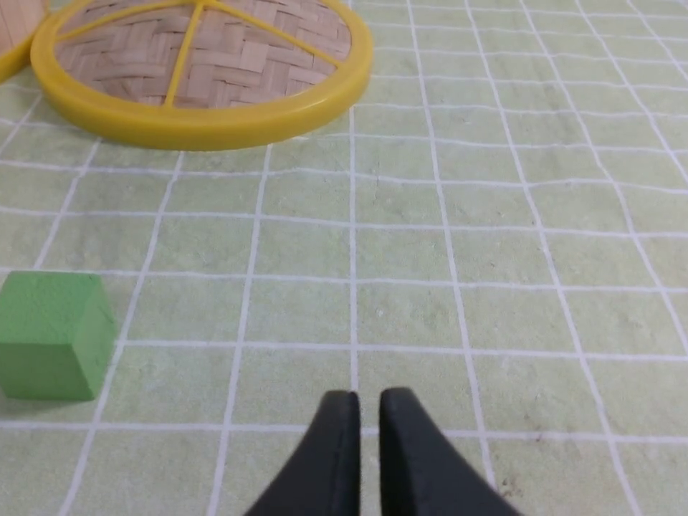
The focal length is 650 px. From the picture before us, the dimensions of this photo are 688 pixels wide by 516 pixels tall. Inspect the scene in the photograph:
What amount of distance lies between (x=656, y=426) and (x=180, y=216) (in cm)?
23.6

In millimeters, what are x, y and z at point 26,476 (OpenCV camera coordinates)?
(-111, 76, 226)

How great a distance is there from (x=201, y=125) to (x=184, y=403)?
179 mm

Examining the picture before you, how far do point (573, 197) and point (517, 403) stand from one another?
0.15m

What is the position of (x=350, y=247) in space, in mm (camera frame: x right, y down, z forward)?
(3, -5, 323)

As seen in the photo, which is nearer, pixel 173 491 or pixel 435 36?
pixel 173 491

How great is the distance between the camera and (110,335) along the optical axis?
0.27 meters

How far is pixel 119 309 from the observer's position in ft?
0.93

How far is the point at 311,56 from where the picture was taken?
0.42 m

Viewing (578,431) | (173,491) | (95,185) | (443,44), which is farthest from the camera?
(443,44)

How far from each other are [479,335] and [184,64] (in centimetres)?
24.3

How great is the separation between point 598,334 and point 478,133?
0.542ft

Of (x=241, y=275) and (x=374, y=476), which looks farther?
(x=241, y=275)

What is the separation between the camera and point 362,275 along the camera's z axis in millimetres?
309

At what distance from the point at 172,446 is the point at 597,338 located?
184 millimetres

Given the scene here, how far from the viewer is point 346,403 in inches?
4.20

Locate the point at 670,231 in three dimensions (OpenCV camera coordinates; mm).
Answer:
(171, -14, 344)

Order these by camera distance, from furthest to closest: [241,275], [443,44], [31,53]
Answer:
[443,44] > [31,53] > [241,275]

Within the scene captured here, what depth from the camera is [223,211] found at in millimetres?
336

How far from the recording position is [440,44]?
19.61 inches

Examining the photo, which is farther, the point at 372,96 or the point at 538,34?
the point at 538,34

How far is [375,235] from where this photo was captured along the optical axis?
331 millimetres

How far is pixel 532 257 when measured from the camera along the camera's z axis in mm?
324
